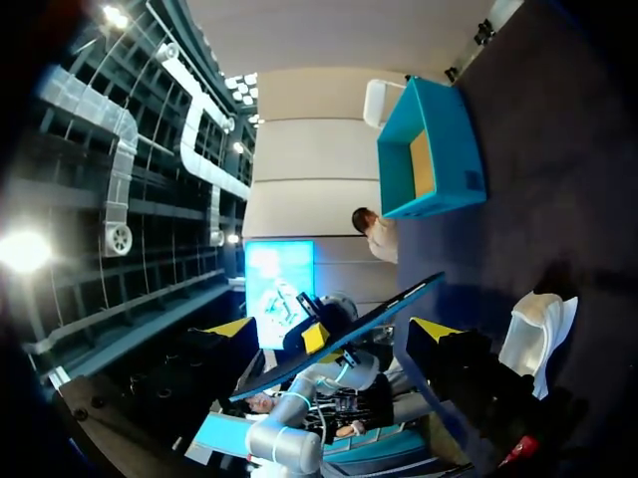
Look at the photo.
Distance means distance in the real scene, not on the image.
the spot at pixel x=506, y=222 to the spot at pixel x=278, y=216 straight line = 1.91 meters
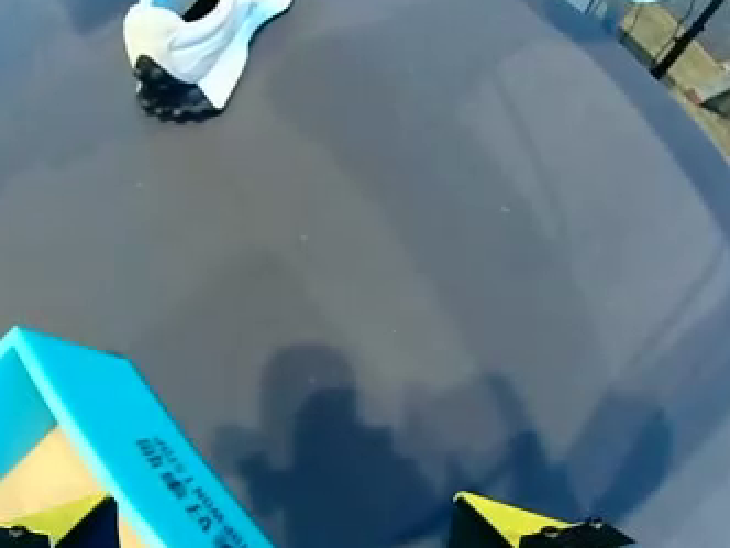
the spot at pixel x=113, y=144 to the spot at pixel x=97, y=16 straight line = 0.22 meters
